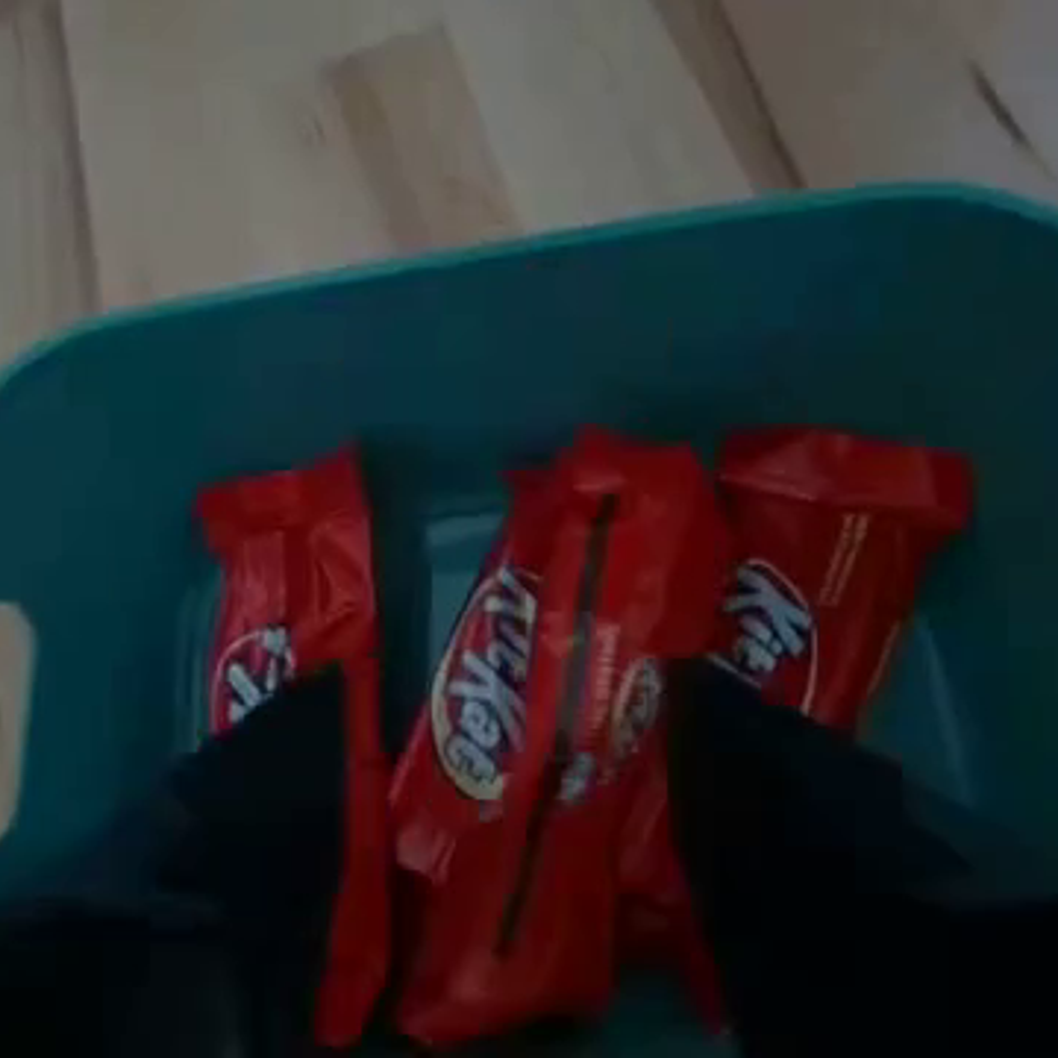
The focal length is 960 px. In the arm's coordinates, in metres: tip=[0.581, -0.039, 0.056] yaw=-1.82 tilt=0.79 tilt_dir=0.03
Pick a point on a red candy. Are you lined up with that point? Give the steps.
Red candy: at (474, 768)
Where the gripper would land, going straight down: (520, 733)
Error right in the image ≈ -0.009 m
Error up in the image ≈ -0.002 m
Image right, in the arm's axes = (cos(yaw), sin(yaw)) = (cos(-1.82), sin(-1.82)) = (-0.247, -0.969)
Image up, in the arm's axes = (-sin(yaw), cos(yaw)) = (0.969, -0.247)
Move = error right × image right + error up × image up = -0.009 × (-0.247, -0.969) + (-0.002) × (0.969, -0.247) = (0.000, 0.009) m
New position = tip + move = (0.581, -0.039) + (0.000, 0.009) = (0.581, -0.030) m
Distance to move = √(0.000² + 0.009²) = 0.009 m
Lined up (within 0.02 m)? 0.009 < 0.02, so yes
